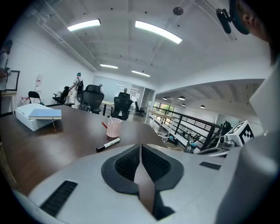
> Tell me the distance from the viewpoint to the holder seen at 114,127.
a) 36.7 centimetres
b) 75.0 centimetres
a
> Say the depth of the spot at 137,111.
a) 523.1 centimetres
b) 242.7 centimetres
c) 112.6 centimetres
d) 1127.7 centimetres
a
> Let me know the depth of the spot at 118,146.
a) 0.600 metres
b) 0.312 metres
b
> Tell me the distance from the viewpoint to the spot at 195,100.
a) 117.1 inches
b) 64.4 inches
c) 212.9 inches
c
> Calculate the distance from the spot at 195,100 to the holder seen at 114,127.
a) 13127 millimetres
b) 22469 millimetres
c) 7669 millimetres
c
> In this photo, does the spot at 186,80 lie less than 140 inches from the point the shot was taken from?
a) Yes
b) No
a
